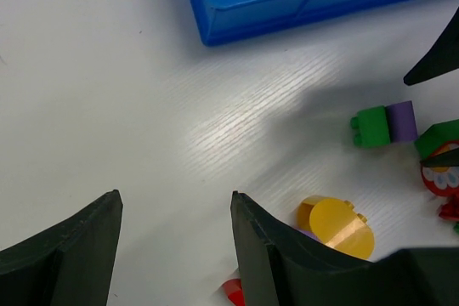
Of left or right, which half of the picture contains the purple brick located at (401, 119)?
A: left B: right
=> B
Imagine wiping the image blank with a sideways stroke beginning at the left border. Does the purple brick located at (401, 119) vanish ahead of the centre point?
A: yes B: no
=> B
